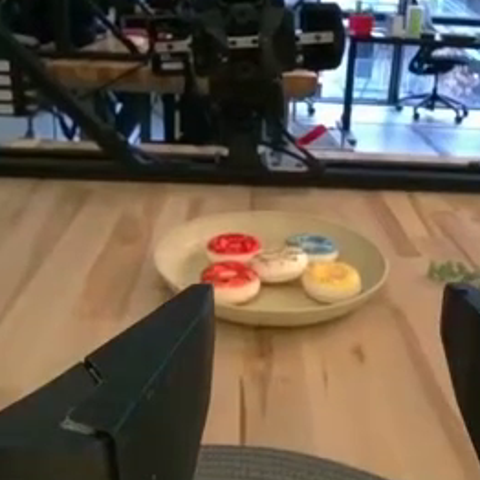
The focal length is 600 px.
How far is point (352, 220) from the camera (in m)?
0.666
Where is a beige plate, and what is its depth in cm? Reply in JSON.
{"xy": [281, 306], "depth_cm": 46.4}
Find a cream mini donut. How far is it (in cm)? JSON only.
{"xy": [281, 264], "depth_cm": 48.8}
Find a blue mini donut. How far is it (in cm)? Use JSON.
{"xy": [321, 251], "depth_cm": 52.6}
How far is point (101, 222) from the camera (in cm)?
61.9
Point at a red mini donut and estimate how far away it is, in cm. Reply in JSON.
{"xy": [233, 246], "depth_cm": 51.3}
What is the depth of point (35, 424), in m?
0.061
